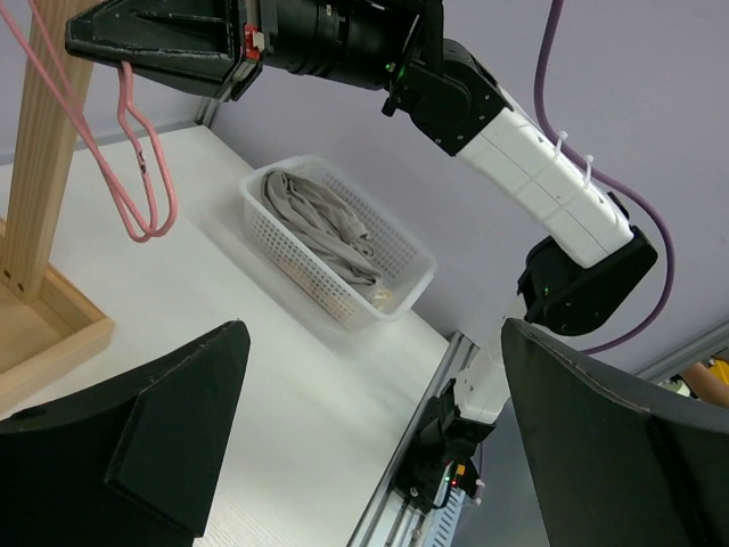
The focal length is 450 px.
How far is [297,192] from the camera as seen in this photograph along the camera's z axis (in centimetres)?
77.7

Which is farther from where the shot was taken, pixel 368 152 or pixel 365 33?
pixel 368 152

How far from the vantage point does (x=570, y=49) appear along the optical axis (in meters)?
0.66

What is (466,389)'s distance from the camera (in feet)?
1.92

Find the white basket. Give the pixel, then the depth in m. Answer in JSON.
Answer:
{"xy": [291, 264], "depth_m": 0.764}

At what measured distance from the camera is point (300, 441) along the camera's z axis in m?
0.60

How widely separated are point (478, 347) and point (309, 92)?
2.061 feet

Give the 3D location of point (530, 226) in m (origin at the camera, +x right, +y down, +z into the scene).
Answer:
(0.288, -0.087, 0.800)

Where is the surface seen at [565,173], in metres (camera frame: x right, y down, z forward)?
(0.162, -0.083, 0.367)

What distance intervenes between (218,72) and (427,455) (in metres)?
0.59

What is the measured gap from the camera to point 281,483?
55.0 centimetres

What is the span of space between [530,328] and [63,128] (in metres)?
0.41

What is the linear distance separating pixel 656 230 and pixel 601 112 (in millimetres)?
210

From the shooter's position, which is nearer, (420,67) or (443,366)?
(420,67)

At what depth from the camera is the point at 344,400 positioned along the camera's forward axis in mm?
683

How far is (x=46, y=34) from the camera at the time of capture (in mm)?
316

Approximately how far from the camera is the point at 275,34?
25.9cm

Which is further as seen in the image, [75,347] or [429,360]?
[429,360]
